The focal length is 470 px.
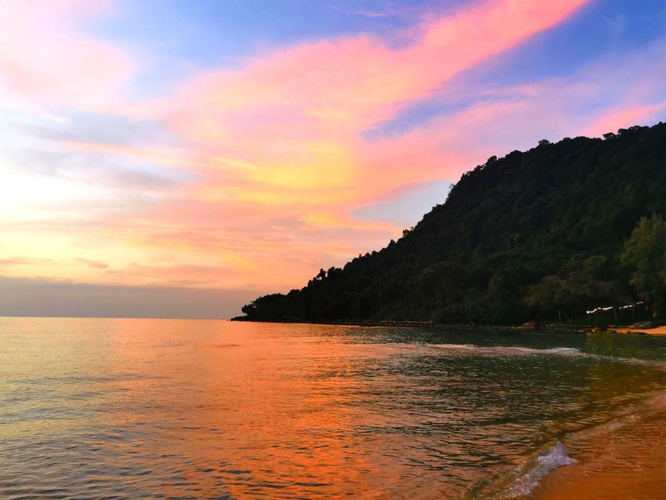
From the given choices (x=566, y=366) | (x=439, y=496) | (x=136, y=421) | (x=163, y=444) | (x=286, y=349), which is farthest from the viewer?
(x=286, y=349)

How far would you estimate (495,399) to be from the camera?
2579cm

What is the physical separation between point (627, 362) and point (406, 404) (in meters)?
29.0

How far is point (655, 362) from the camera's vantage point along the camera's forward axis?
140 feet

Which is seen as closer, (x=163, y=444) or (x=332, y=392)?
(x=163, y=444)

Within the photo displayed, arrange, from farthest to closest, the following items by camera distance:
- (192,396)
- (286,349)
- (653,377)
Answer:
(286,349)
(653,377)
(192,396)

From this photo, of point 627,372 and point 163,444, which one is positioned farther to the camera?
point 627,372

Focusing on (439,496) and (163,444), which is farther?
(163,444)

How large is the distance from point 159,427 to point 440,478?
11.8 metres

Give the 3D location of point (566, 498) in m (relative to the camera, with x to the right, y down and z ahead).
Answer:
(5.07, 5.40, 10.32)

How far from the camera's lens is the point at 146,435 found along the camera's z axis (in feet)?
56.6

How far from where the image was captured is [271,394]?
28.5 m

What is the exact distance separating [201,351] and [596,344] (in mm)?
57745

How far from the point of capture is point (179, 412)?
2208 centimetres

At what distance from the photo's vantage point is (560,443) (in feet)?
50.7

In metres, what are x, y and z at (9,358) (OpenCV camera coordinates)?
(-35.20, 11.80, 49.85)

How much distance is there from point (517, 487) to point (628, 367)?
34432 millimetres

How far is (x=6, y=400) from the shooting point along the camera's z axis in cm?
2488

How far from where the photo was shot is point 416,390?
30.1 m

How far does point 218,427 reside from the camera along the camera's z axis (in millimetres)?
18997

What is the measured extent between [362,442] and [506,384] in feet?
60.7

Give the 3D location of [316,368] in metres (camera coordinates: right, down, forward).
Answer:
(-1.59, 11.45, 45.35)

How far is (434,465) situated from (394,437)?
3779 millimetres
